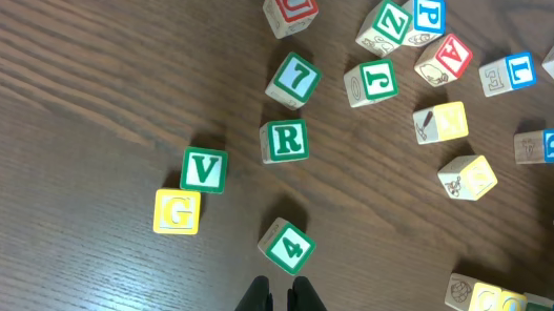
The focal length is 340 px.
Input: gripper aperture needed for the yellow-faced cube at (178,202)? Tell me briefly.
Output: Measured across, the yellow-faced cube at (178,202) comes to 0.030 metres.
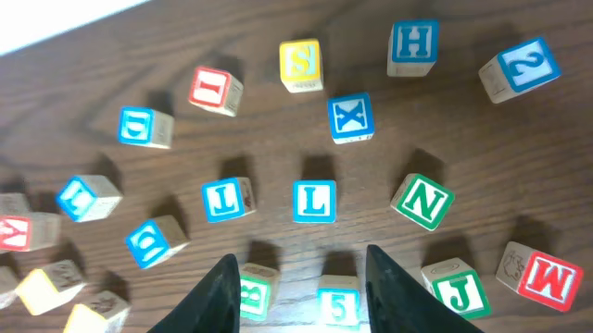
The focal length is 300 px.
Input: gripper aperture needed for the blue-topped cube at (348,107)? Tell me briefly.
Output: Measured across, the blue-topped cube at (348,107) comes to 0.031 metres.
